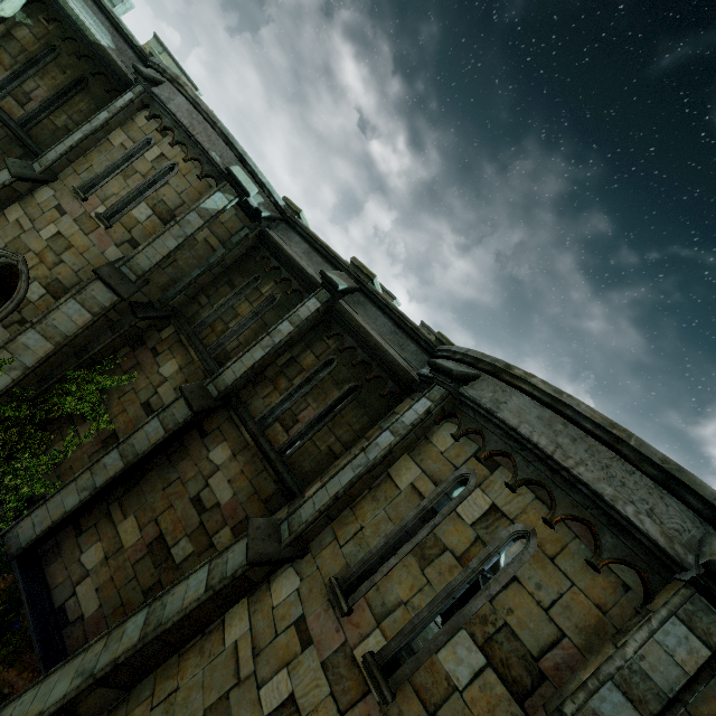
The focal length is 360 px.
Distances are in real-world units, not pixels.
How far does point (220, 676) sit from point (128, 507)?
16.3 feet

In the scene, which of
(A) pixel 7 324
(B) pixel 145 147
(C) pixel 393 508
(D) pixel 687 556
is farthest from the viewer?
(B) pixel 145 147

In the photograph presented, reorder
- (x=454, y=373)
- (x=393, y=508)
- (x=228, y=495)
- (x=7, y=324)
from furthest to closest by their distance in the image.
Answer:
(x=7, y=324)
(x=228, y=495)
(x=454, y=373)
(x=393, y=508)

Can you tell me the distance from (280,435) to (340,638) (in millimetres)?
4613

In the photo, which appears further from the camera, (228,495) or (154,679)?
(228,495)

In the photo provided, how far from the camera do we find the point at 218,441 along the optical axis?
8797 millimetres

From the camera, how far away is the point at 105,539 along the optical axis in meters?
8.21

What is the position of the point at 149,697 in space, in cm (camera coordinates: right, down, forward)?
(-313, 510, 538)

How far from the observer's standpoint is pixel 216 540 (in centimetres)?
783

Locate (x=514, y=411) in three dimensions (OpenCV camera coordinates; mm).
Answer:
(2289, 779, 5250)

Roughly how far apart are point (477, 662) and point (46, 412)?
1112cm

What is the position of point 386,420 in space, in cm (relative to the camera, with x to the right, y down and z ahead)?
(63, 136, 786)

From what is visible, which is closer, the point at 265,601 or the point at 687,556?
the point at 687,556

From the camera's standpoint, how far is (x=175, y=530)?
26.4ft

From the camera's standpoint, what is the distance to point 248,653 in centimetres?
510

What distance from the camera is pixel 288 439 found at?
850 cm

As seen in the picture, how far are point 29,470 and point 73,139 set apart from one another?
9.04 meters

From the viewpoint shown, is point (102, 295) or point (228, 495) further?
point (102, 295)

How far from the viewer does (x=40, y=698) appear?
5.60 meters

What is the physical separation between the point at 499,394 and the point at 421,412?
53.3 inches

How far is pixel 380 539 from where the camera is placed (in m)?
5.23

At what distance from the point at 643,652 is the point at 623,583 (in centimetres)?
63

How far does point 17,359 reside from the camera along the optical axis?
356 inches
